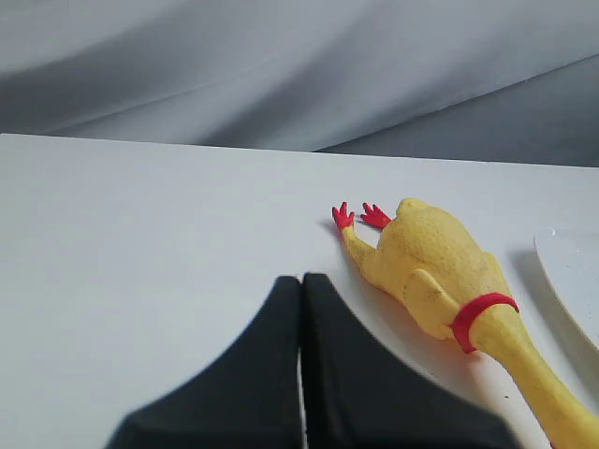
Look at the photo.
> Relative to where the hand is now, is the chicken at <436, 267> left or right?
Right
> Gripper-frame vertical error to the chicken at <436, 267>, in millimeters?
Down by 90 millimeters
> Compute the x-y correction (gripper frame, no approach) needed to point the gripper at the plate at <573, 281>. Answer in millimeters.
Right by 242 millimeters, down by 137 millimeters
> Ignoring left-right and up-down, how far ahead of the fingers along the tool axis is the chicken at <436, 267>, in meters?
0.199 meters
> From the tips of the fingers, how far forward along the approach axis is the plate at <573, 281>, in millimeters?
262 millimeters
